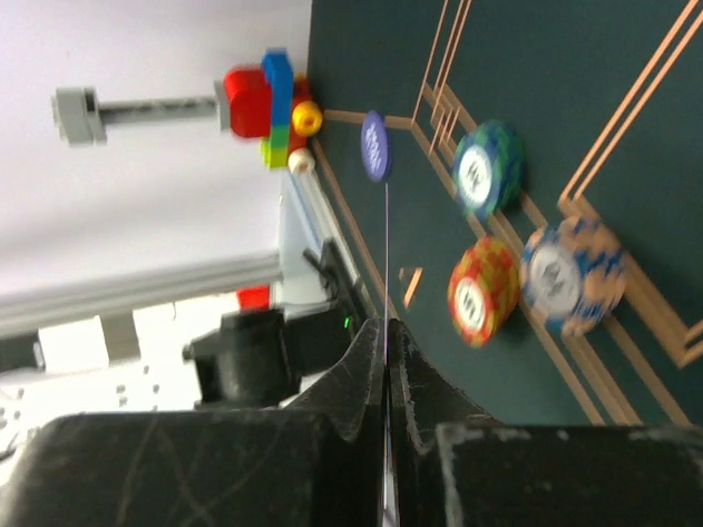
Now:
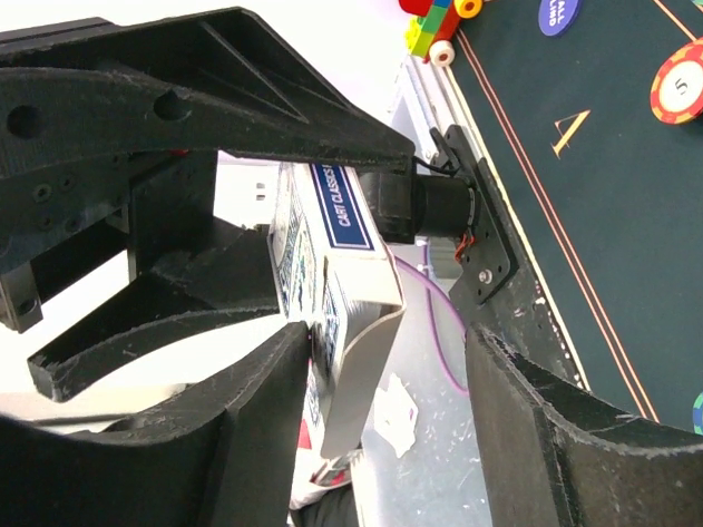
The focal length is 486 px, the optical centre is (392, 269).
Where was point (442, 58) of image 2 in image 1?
[303, 167]
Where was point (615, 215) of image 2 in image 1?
[461, 392]
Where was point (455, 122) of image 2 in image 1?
[329, 232]
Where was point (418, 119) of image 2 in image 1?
[303, 218]
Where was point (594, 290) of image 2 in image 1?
hidden
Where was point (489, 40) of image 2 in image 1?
[336, 154]
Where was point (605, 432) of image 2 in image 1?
on the gripper
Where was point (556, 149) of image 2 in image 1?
[406, 299]
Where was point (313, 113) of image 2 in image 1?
moved
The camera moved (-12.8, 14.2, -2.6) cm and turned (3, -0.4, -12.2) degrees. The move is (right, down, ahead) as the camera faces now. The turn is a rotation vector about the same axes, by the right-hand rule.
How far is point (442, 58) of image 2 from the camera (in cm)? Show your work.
Same point in image 1: (303, 167)
Lens distortion: small
Without the rotation = (303, 167) rotated by (-3, 0.4, 12.2) degrees = (328, 177)
Parallax in y = 177 - 58 = 119 px
Pixels from centre = 177 - 269 = -92 px
Depth = (focal length · move down - pixels from centre · move ahead) / parallax = (486 · 14.2 - (-92) · (-2.6)) / 119 = (6901.2 - 239.2) / 119 = 6662 / 119 = 56.0 cm
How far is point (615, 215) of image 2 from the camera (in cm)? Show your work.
Same point in image 1: (461, 392)
Lens distortion: small
Without the rotation = (461, 392) rotated by (-3, 0.4, 12.2) degrees = (435, 432)
Parallax in y = 432 - 215 = 217 px
Pixels from centre = 432 - 269 = 163 px
Depth = (focal length · move down - pixels from centre · move ahead) / parallax = (486 · 14.2 - 163 · (-2.6)) / 217 = (6901.2 - (-423.8)) / 217 = 7325 / 217 = 33.8 cm
